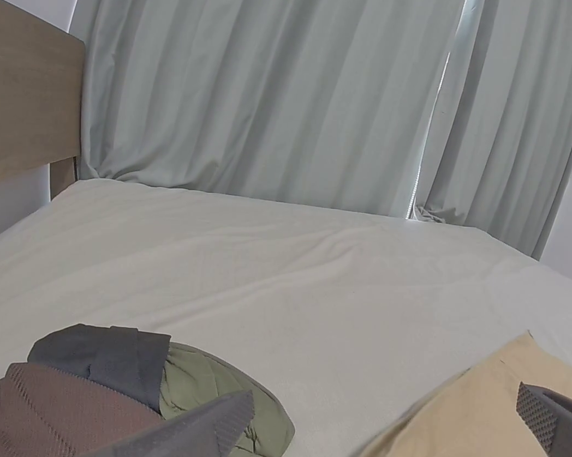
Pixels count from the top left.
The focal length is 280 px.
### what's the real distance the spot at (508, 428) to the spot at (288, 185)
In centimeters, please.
111.0 centimeters.

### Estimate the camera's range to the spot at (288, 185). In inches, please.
47.6 inches.

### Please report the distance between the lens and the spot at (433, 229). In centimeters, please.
117.4 centimeters.

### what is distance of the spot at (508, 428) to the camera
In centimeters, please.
20.2 centimeters.

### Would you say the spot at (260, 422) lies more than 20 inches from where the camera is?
Nope.

